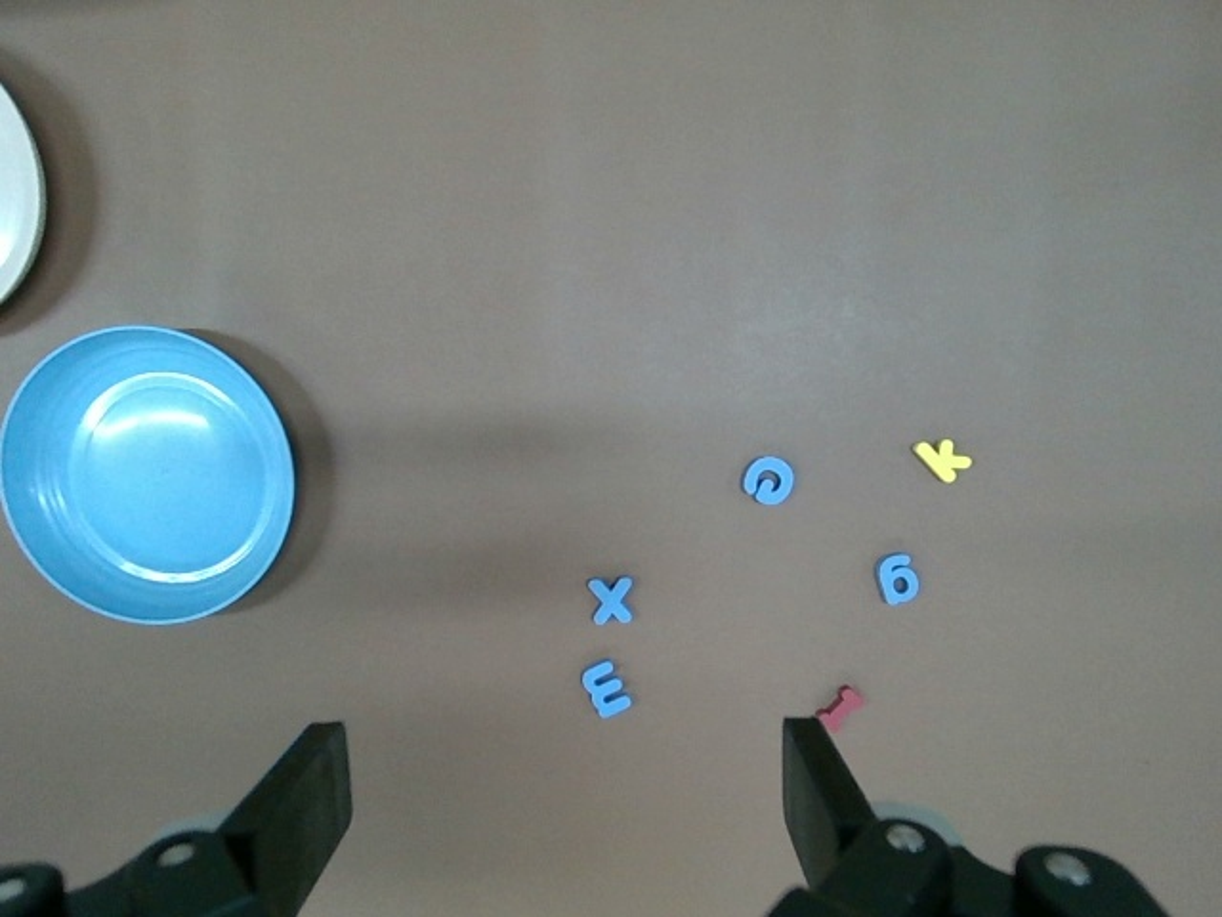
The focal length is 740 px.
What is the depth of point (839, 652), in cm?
50.7
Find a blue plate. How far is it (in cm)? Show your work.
Position in the image: (146, 459)
Edges: (147, 327), (147, 621)
Span in pixels = 621 - 327 = 294 px
Physical span: about 19.7 cm
Depth = focal length * physical span / span in pixels = 740 * 19.7 / 294 = 49.6 cm
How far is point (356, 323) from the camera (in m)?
0.494
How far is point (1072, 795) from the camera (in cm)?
51.2
